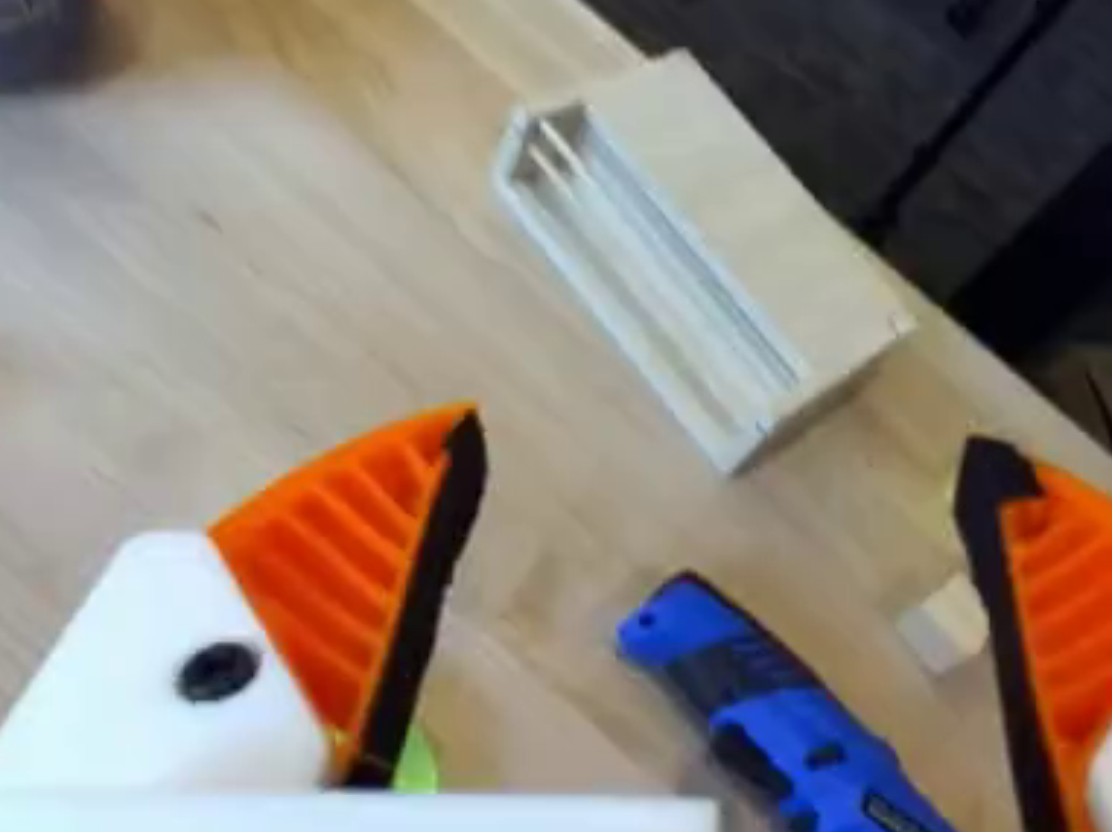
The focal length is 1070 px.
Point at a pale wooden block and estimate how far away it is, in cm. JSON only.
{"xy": [687, 252], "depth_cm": 49.5}
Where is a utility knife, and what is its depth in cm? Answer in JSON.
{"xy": [818, 757], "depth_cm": 39.8}
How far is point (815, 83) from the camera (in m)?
2.127
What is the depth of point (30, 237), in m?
0.417
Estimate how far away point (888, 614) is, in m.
0.490
